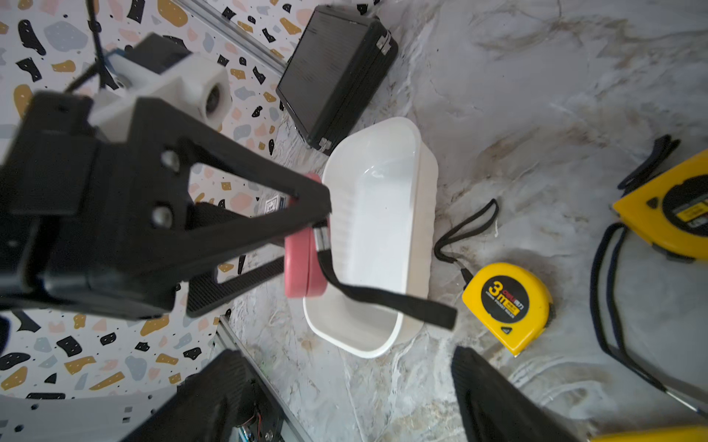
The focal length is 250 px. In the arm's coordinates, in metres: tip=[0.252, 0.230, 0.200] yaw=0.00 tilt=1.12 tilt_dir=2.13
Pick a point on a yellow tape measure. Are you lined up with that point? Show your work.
Yellow tape measure: pixel (505, 306)
Going straight down, the gripper lands at: (512, 349)
Error right in the picture ≈ 0.010 m, ignoring height (the point only appears left of the landing spot because of the viewpoint)
Error up in the picture ≈ 0.029 m
Picture right, in the arm's axes = (cos(yaw), sin(yaw)) = (cos(0.00), sin(0.00)) = (1.000, 0.000)
Picture up, in the arm's axes = (-sin(yaw), cos(yaw)) = (0.000, 1.000)
Move = error right · picture right + error up · picture up = 0.010 · (1.000, 0.000) + 0.029 · (0.000, 1.000) = (0.010, 0.029) m
New position = tip + move = (0.252, 0.230) + (0.010, 0.029) = (0.262, 0.259) m
Distance to move = √(0.010² + 0.029²) = 0.031 m
Lined up (within 0.02 m)? 0.031 ≥ 0.02, so no
